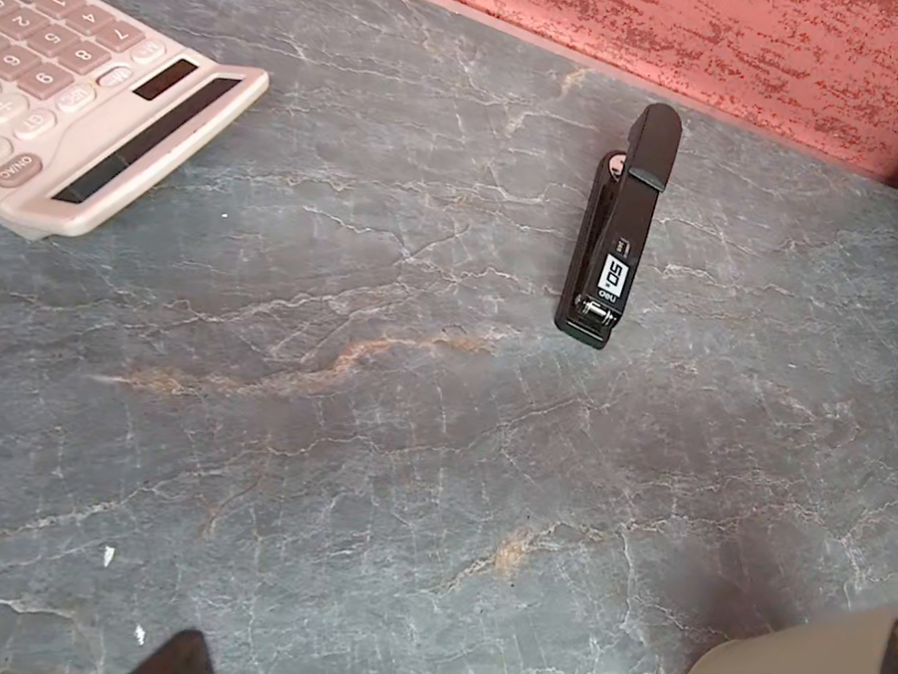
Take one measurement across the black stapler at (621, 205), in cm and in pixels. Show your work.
Actual size ≈ 14.9 cm
Edges: (578, 339), (655, 103)
Apparent size = √((655 - 578)² + (339 - 103)²) = 248 px
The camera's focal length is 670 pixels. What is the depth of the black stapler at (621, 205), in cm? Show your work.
Distance from the camera = focal length · actual size / apparent size = 670 · 14.9 / 248 = 40.3 cm
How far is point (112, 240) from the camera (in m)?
0.30
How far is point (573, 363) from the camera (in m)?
0.37
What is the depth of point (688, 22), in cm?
53.0
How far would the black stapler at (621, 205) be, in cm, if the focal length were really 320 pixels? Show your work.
Distance from the camera = focal length · actual size / apparent size = 320 · 14.9 / 248 = 19.2 cm
